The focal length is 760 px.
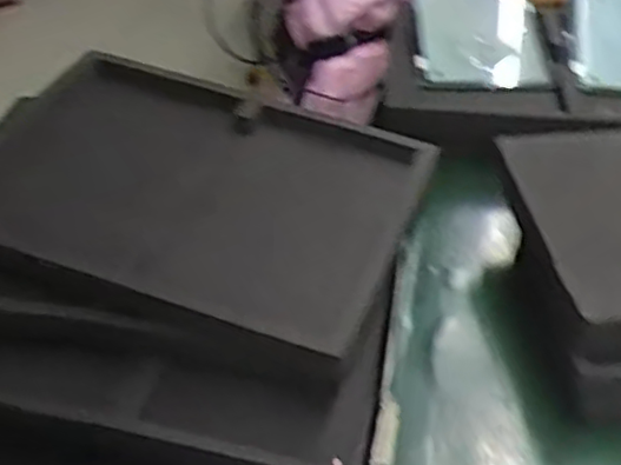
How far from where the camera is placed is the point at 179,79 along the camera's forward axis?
2.962 feet

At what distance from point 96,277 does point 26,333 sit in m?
0.089

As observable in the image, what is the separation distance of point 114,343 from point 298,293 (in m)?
0.173

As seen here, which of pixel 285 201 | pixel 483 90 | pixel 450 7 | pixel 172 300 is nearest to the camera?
pixel 172 300

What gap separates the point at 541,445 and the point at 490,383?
0.236 ft

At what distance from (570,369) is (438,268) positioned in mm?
195

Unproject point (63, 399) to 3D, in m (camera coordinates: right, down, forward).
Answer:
(-0.217, 0.147, 0.687)

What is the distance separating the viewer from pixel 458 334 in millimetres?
699

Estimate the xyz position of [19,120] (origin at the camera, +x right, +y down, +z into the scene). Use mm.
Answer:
(-329, -127, 891)

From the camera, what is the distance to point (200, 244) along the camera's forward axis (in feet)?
2.516

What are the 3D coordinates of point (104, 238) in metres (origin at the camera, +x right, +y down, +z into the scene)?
(-0.204, 0.006, 0.773)

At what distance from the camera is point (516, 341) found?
694 millimetres

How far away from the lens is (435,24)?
1233 millimetres

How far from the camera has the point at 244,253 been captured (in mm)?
755

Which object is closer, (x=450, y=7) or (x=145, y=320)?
(x=145, y=320)

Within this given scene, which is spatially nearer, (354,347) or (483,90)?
(354,347)

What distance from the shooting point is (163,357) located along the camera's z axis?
0.704m

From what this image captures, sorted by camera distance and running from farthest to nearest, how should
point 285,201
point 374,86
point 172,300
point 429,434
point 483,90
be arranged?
point 374,86 > point 483,90 > point 285,201 > point 172,300 > point 429,434

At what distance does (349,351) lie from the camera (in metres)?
0.657

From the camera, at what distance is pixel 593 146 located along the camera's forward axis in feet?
2.249

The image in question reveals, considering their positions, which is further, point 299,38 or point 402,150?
point 299,38

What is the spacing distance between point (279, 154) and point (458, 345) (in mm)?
296

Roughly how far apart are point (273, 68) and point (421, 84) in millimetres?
666
